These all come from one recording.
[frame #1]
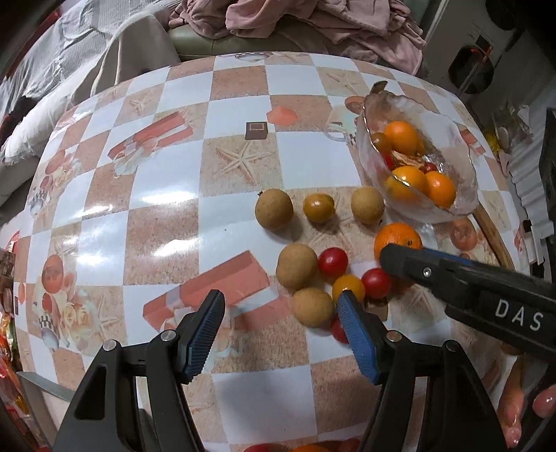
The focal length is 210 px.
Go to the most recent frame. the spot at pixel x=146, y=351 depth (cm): 6.1
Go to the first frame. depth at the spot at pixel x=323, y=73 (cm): 21.0
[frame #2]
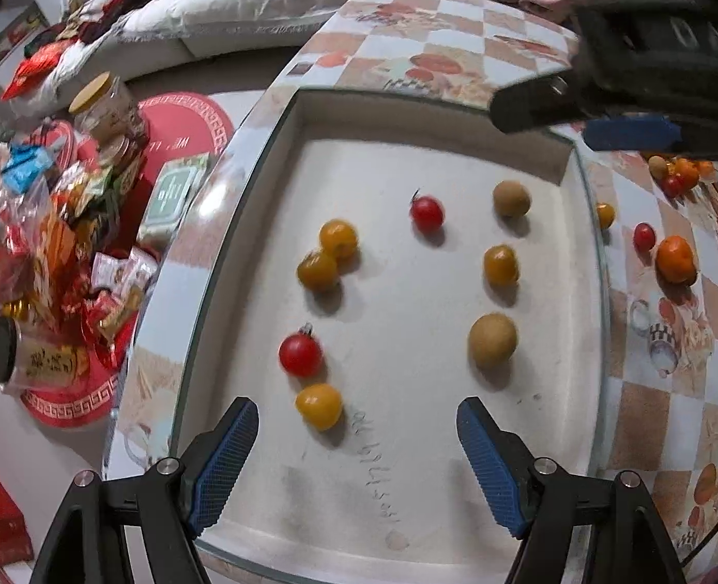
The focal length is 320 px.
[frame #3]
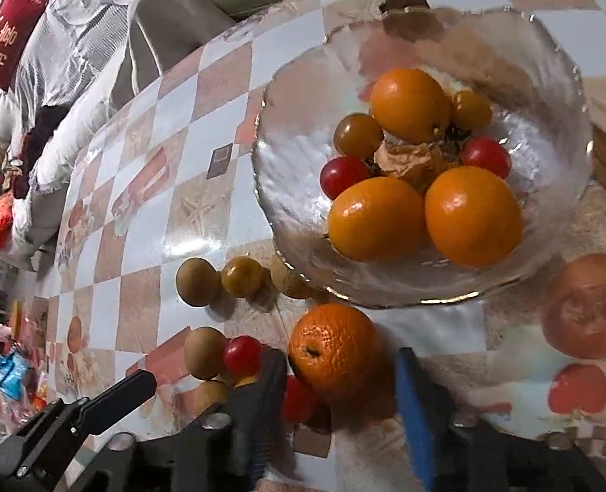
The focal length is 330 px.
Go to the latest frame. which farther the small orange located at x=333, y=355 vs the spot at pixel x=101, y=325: spot at pixel x=101, y=325
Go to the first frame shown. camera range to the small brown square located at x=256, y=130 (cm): 17.6
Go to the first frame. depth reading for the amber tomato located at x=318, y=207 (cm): 13.9
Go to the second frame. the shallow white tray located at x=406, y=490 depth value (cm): 13.8
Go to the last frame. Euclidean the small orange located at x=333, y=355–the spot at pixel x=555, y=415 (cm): 8.8
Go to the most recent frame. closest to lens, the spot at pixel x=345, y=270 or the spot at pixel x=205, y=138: spot at pixel x=345, y=270
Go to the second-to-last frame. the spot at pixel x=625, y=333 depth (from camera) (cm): 16.4
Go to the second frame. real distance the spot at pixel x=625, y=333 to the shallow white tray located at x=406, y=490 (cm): 18.1
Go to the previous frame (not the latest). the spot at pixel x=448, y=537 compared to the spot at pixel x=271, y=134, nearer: spot at pixel x=448, y=537
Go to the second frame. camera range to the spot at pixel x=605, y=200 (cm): 19.8
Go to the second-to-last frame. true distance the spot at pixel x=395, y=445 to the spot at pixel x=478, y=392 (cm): 5.1
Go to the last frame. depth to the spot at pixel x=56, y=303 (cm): 34.8
